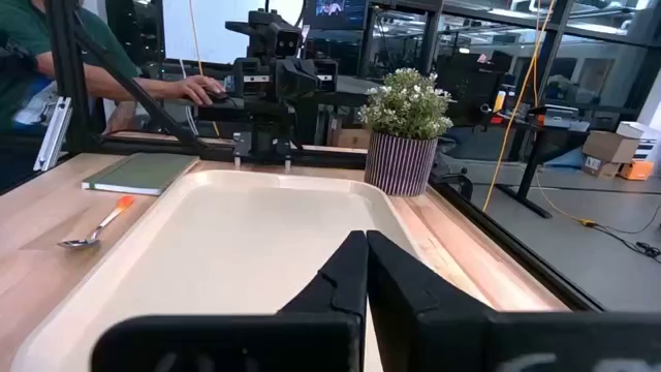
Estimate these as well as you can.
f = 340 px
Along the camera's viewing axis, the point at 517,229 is 260.4 cm out.
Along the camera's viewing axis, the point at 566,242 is 249.7 cm out.
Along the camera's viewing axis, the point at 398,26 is 358.4 cm out.
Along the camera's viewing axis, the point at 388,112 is 60.0 cm out.
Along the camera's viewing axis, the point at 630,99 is 454.0 cm out.
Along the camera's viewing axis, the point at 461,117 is 244.0 cm out.
